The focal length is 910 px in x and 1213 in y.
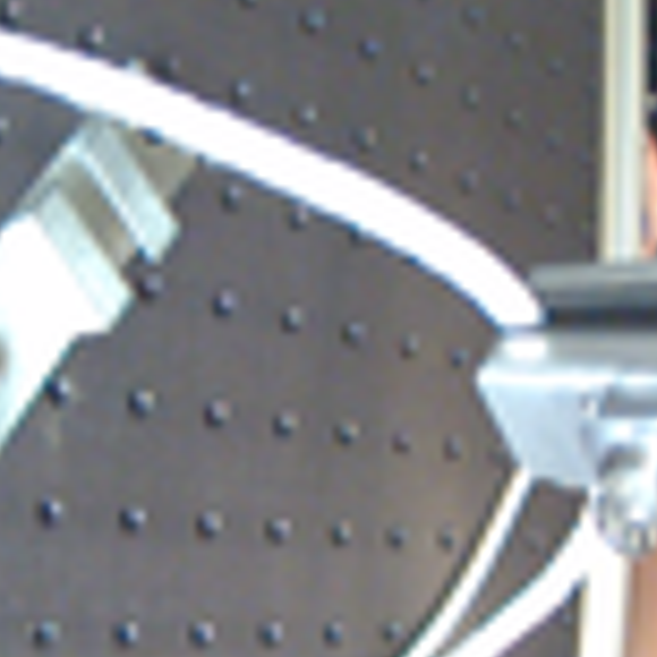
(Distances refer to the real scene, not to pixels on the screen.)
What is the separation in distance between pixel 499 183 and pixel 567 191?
1.65 inches

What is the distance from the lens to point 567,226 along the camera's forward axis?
1.228 feet

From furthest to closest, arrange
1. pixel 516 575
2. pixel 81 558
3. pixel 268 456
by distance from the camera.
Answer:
pixel 516 575 → pixel 268 456 → pixel 81 558

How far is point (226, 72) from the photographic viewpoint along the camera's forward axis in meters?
0.281

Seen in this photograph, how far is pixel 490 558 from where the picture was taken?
1.106 feet

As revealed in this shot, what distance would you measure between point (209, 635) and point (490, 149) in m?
0.177

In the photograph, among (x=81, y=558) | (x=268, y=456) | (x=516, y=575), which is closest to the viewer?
(x=81, y=558)

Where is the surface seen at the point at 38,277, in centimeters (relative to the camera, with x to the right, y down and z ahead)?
(-7.5, -1.0, 22.8)

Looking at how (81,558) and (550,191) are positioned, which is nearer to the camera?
(81,558)

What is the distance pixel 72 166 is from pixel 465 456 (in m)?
0.168

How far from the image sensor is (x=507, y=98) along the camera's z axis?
0.357 metres

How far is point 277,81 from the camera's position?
291mm

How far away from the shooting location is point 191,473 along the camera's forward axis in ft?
0.876

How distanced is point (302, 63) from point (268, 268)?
0.179 ft

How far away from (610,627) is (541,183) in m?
0.152

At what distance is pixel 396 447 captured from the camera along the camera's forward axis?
31.8cm

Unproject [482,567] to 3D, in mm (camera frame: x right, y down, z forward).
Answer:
(57, 67, 331)

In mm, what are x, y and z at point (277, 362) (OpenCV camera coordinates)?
(-16, 8, 286)

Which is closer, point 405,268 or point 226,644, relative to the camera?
point 226,644

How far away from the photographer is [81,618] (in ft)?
0.799

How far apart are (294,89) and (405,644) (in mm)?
148

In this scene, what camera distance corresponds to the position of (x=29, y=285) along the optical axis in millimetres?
228

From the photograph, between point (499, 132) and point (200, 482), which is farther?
point (499, 132)
